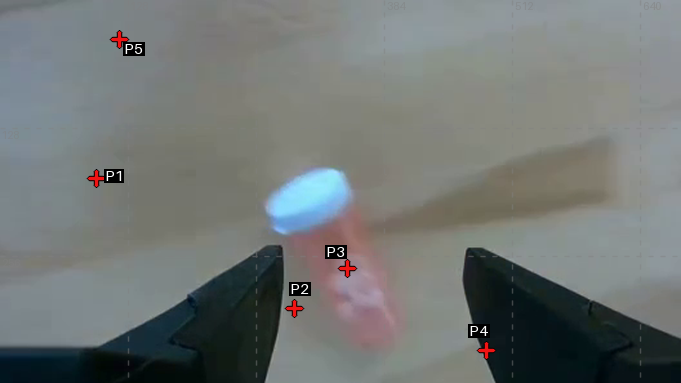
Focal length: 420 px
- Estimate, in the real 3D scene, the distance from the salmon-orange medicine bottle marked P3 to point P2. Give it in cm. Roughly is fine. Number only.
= 3
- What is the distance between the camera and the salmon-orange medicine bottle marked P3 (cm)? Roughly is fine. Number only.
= 16
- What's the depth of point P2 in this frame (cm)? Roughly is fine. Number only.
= 17
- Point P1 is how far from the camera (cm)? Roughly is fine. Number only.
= 14
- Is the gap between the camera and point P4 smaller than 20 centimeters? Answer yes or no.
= Yes.
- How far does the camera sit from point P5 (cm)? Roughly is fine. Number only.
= 13
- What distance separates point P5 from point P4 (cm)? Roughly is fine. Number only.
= 13
